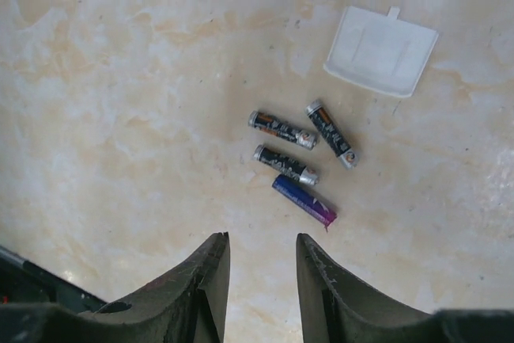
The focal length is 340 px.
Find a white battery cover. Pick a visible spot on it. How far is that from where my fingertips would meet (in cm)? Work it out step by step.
Where the fingertips would meet: pixel (260, 239), depth ≈ 14.9 cm
White battery cover: pixel (381, 50), depth ≈ 17.8 cm
Forward = object depth − fingertip depth = 17.8 − 14.9 = 2.9 cm
Right of the fingertips ≈ 6.2 cm
Down from the fingertips ≈ -9.5 cm
Total distance = √(forward² + right² + down²) = √(2.9² + 6.2² + (-9.5)²) = 11.7 cm
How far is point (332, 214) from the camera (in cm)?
20.8
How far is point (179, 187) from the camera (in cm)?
25.1
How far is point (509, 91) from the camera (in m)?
0.163
